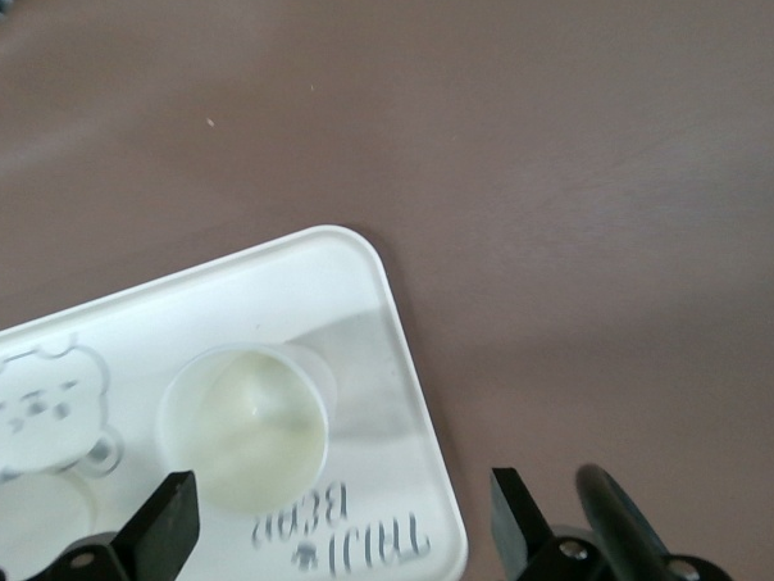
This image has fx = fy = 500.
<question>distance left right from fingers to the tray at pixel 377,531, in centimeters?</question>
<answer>right by 1.3 centimeters</answer>
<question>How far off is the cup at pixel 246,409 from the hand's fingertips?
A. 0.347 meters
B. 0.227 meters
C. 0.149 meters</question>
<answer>C</answer>
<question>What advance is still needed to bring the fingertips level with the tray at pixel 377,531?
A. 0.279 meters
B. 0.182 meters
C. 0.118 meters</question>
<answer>C</answer>
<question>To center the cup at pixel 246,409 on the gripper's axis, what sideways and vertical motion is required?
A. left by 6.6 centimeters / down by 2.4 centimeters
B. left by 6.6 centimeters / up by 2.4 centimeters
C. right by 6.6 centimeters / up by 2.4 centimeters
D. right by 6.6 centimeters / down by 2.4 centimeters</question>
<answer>A</answer>
